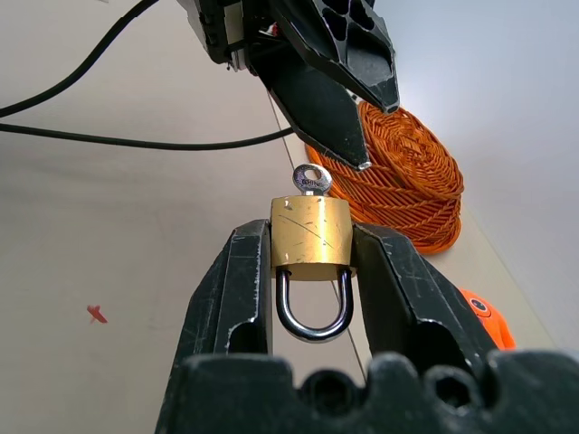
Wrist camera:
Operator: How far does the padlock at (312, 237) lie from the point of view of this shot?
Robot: Somewhere near 9.8 cm.
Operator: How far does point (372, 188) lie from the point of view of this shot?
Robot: Somewhere near 44.6 cm.
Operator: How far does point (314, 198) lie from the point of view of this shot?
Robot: Somewhere near 10.7 cm.
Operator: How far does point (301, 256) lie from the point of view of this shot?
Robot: Somewhere near 9.4 cm.
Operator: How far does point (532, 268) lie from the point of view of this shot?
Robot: Somewhere near 57.2 cm.
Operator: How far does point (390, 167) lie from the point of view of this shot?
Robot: Somewhere near 45.1 cm.
